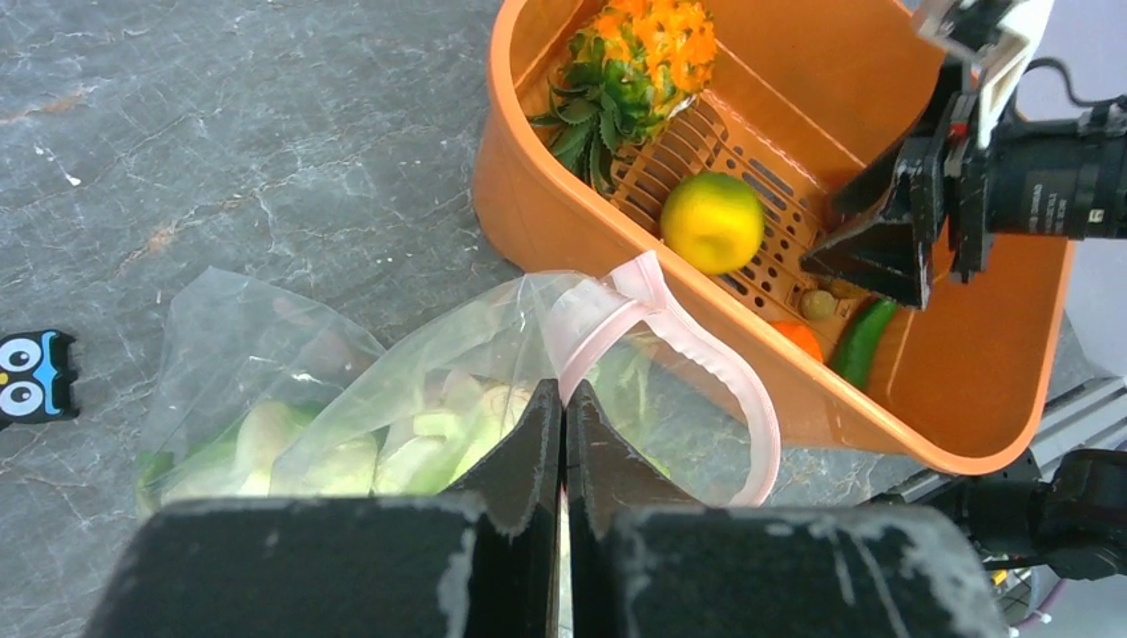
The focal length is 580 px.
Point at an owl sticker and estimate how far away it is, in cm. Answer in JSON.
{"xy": [29, 376], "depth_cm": 29.4}
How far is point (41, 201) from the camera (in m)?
0.328
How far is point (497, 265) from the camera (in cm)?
41.7
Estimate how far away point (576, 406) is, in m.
0.124
